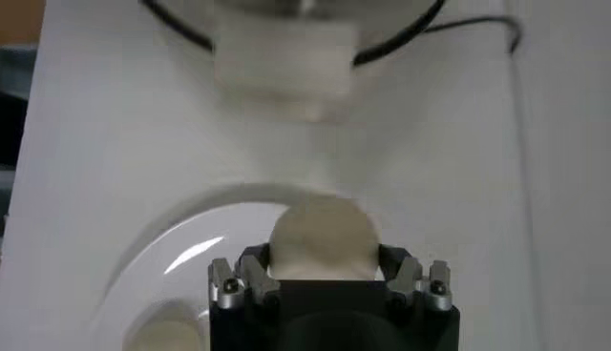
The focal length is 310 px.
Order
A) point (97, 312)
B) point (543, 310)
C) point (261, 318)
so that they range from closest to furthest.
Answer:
point (261, 318), point (97, 312), point (543, 310)

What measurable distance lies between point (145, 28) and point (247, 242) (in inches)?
11.65

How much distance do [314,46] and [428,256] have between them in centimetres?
30.3

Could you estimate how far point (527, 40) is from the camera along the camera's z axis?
0.447 meters

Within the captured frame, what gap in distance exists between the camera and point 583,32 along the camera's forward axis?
18.01 inches

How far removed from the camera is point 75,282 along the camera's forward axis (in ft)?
1.093

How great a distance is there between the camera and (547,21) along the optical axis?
0.458 m

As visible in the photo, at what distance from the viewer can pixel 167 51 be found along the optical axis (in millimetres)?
387

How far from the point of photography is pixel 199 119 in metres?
0.378

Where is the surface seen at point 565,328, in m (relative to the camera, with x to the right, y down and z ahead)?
(0.321, 0.190, 0.389)

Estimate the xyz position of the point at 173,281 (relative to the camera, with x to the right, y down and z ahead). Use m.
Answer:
(-0.147, 0.114, 0.337)

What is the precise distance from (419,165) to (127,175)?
355mm

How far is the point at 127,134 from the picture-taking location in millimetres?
365

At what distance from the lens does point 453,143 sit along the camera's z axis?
0.415 m

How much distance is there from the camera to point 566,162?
0.424 metres

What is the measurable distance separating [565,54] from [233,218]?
20.42 inches

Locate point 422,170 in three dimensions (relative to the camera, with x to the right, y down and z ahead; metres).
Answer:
(0.147, -0.009, 0.403)

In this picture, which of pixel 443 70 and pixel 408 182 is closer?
pixel 408 182

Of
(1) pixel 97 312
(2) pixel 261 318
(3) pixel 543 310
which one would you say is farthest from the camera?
(3) pixel 543 310

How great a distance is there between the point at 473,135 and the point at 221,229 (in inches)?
13.64

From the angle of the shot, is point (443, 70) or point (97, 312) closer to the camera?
point (97, 312)

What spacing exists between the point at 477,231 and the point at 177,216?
14.63 inches

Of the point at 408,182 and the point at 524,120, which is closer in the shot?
the point at 408,182
